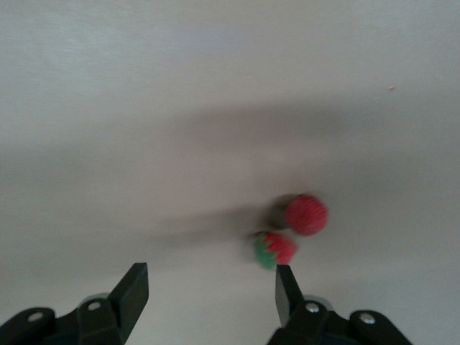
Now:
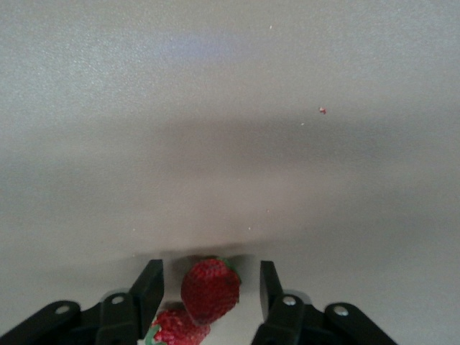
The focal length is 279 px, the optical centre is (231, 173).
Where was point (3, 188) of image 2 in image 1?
[156, 141]
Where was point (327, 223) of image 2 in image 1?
[384, 171]
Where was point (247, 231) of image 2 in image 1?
[327, 176]
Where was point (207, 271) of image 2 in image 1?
[304, 201]
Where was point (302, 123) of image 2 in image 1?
[374, 96]
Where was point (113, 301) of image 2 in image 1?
on the gripper
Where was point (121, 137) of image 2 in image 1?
[245, 104]
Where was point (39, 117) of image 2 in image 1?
[188, 89]
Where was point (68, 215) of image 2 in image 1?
[200, 162]
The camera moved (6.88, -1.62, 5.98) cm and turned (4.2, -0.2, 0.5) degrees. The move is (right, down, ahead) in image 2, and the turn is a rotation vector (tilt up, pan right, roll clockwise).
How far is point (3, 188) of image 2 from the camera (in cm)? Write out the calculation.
In image 1: (156, 141)
Lens distortion: small
With the camera's turn undone = (156, 141) rotated by (-4.2, 0.2, -0.5) degrees = (157, 162)
Parallax in x = 157 − 3 = 154 px
Pixels from centre = 157 − 231 = -74 px
Depth = (focal length × move right − pixels from centre × move ahead) / parallax = (279 × 6.88 − (-74) × 5.98) / 154 = (1919.52 − (-442.52)) / 154 = 2362.04 / 154 = 15.3 cm
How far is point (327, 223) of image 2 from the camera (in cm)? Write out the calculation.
In image 1: (384, 171)
Lens distortion: small
With the camera's turn undone = (384, 171) rotated by (-4.2, 0.2, -0.5) degrees = (386, 190)
Parallax in x = 386 − 327 = 59 px
Pixels from centre = 386 − 231 = 155 px
Depth = (focal length × move right − pixels from centre × move ahead) / parallax = (279 × 6.88 − 155 × 5.98) / 59 = (1919.52 − 926.9) / 59 = 992.62 / 59 = 16.8 cm
